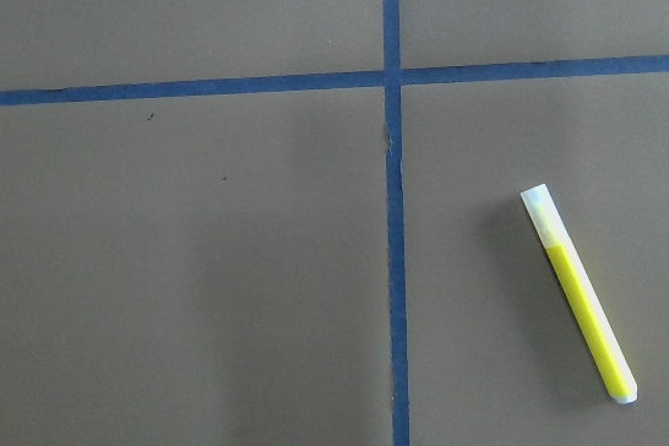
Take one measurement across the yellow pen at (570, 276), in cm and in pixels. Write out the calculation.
Actual size: about 13.3 cm
Opposite edges: (531, 189), (628, 402)
Size in the image = sqrt((628 - 531)^2 + (402 - 189)^2) = 234 px
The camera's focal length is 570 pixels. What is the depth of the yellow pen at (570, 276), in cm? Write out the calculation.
Depth = focal length * actual size / size in the image = 570 * 13.3 / 234 = 32.4 cm
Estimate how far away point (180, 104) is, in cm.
37.0
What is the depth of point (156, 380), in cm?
36.2
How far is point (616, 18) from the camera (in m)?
0.343
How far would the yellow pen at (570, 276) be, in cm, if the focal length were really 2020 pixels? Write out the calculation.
Depth = focal length * actual size / size in the image = 2020 * 13.3 / 234 = 114.8 cm
